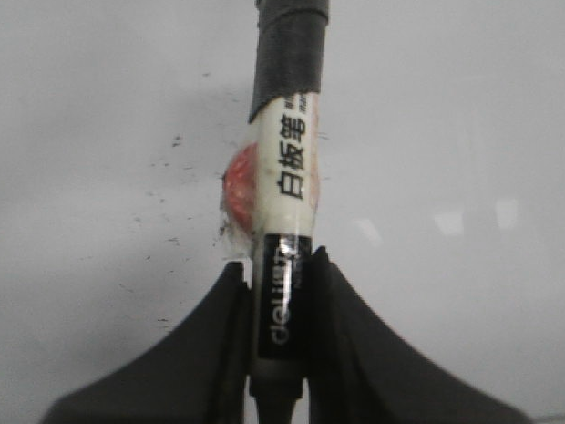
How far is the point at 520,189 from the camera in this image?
26.1 cm

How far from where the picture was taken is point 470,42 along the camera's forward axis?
0.707ft

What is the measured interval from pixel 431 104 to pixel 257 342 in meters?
0.173

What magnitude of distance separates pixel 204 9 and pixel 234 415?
17.7 cm

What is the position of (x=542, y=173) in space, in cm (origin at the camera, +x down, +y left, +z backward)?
(-2.2, -14.8, -25.6)

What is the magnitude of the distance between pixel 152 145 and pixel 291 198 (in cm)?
14.7

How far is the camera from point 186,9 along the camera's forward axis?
200 millimetres

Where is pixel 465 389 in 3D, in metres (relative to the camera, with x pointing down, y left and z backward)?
(0.026, -0.027, -0.068)

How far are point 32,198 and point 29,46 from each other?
84mm

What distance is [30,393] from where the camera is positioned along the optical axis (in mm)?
338

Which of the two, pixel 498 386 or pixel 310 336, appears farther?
pixel 498 386

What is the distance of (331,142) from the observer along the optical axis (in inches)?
9.47

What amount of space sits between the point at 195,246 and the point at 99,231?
0.183 feet

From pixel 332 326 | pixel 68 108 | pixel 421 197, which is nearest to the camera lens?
pixel 332 326

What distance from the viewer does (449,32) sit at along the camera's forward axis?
21.2cm

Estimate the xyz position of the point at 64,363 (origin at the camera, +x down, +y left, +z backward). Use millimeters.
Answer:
(106, 154, -323)

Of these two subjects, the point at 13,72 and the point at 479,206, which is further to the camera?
the point at 479,206

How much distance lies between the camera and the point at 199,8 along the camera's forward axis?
200 mm

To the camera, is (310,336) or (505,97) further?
(505,97)

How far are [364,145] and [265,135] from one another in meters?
0.139

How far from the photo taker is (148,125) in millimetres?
230

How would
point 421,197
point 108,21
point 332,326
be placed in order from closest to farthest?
1. point 332,326
2. point 108,21
3. point 421,197

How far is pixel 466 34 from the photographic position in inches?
8.39
